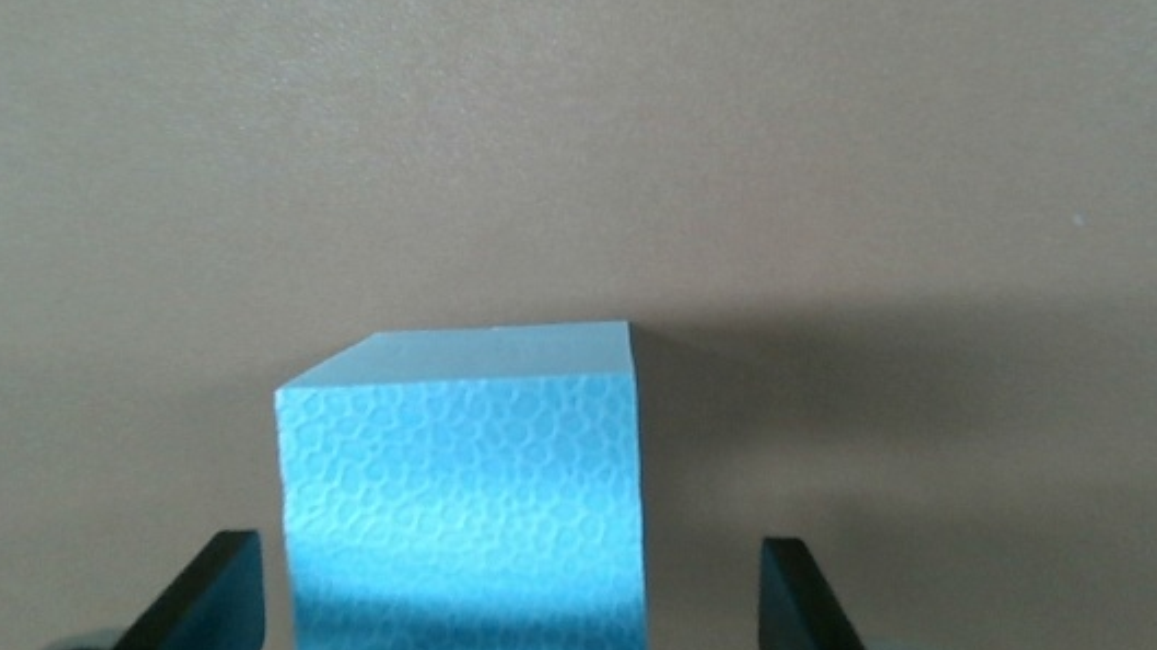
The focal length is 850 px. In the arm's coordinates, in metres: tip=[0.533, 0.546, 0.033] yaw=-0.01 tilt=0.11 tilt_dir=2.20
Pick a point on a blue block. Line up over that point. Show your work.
Blue block: pixel (464, 532)
Going straight down, the gripper lands at: (518, 554)
Error right in the image: about -0.004 m
Error up in the image: about 0.016 m
Image right, in the arm's axes = (cos(yaw), sin(yaw)) = (cos(-0.01), sin(-0.01)) = (1.000, -0.010)
Image up, in the arm's axes = (-sin(yaw), cos(yaw)) = (0.010, 1.000)
Move = error right * image right + error up * image up = -0.004 * (1.000, -0.010) + 0.016 * (0.010, 1.000) = (-0.004, 0.016) m
Goal = tip + move = (0.533, 0.546) + (-0.004, 0.016) = (0.529, 0.562) m
Length of the move = sqrt((-0.004)^2 + 0.016^2) = 0.016 m
Lined up before the move (within 0.02 m)? 0.016 < 0.02, so yes
